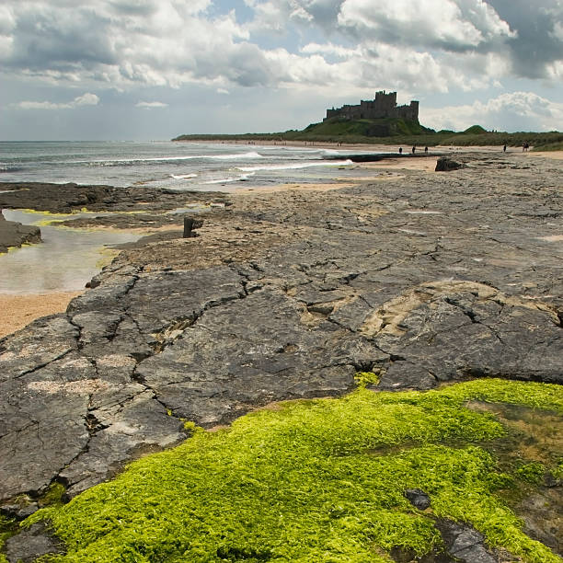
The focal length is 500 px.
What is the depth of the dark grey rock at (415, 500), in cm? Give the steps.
Edges: (406, 490), (429, 506)
Actual size: about 17.2 cm
Size in the image = sqrt((429 - 406)^2 + (506 - 490)^2) = 28 px
Distance from the camera = focal length * actual size / size in the image = 500 * 17.2 / 28 = 307.1 cm
